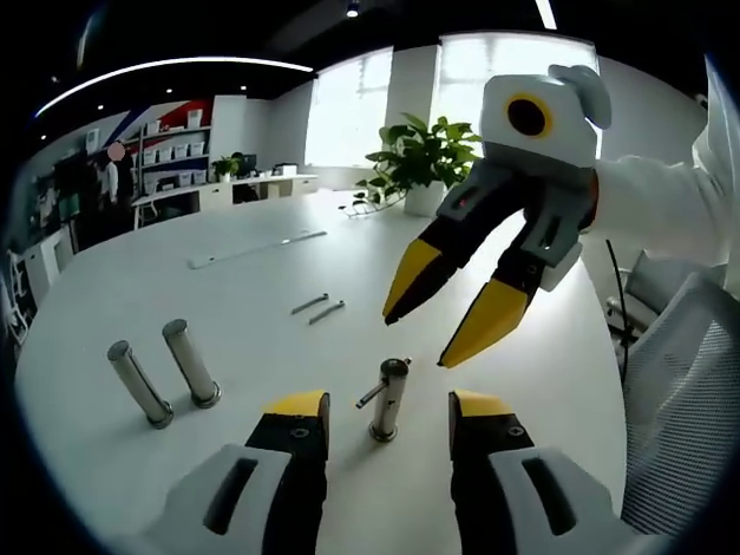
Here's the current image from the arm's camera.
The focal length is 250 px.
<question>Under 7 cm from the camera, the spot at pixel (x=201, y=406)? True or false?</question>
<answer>False.</answer>
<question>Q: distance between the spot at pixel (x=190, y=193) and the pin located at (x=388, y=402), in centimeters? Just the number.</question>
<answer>300.5</answer>
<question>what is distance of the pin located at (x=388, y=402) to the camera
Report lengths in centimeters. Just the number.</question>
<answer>11.7</answer>
